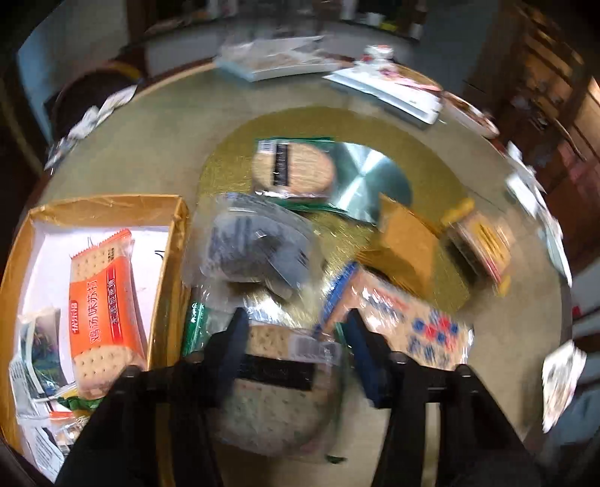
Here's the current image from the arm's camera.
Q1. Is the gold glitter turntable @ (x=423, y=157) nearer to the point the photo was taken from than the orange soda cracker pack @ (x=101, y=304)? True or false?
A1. False

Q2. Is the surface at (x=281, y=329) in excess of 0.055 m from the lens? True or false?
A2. True

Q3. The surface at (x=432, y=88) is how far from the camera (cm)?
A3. ~41.8 cm

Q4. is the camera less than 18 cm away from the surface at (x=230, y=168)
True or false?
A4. False

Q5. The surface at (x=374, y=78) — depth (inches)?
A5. ~14.3 in

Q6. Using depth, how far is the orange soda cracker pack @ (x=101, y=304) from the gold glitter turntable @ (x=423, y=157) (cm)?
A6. ~38.6 cm

